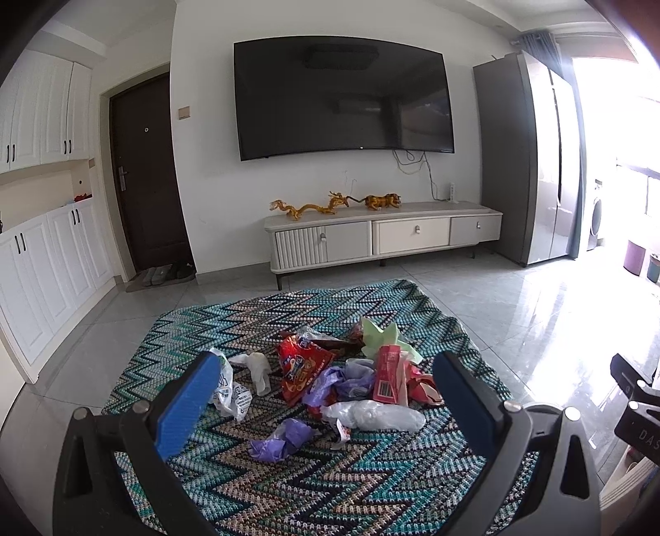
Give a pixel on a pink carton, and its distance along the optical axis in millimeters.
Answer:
[388, 375], 263 millimeters

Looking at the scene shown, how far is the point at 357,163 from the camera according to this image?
1604 millimetres

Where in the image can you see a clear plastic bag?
(373, 415)

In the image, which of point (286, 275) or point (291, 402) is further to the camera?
point (286, 275)

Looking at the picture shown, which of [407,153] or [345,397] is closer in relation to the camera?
[345,397]

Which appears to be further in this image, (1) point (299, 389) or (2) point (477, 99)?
(2) point (477, 99)

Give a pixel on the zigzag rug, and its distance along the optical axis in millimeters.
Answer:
(256, 326), 436 millimeters

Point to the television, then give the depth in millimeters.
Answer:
(345,97), 1353 millimeters

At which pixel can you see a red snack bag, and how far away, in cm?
(299, 365), 31.1 cm

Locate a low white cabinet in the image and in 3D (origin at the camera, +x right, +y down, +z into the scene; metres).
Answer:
(384, 239), at (0.368, -0.241, 1.578)

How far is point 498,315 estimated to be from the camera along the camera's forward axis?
43.91 inches

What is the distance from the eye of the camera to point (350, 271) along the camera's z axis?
5.646 feet

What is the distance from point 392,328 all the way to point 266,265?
1.553m

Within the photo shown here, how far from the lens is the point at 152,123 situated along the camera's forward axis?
5.312ft

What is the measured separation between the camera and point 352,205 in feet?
5.512

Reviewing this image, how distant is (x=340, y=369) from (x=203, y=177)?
64.10 inches

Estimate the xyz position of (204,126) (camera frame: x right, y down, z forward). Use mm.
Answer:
(-803, -994, 1307)

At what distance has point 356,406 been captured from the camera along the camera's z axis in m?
0.241

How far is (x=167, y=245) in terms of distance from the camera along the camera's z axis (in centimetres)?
210.0

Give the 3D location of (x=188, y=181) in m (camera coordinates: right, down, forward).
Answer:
(-0.932, -0.649, 1.437)

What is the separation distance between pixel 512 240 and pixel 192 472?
2.264 metres

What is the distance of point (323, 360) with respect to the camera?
0.304 metres

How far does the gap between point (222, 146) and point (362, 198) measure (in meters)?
1.024
